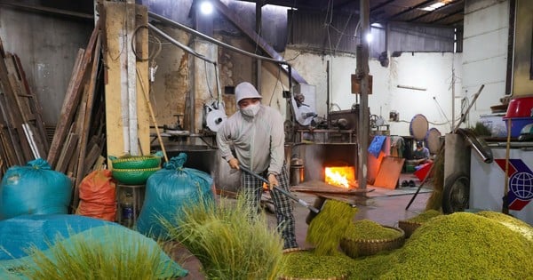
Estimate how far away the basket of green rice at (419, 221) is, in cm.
281.2
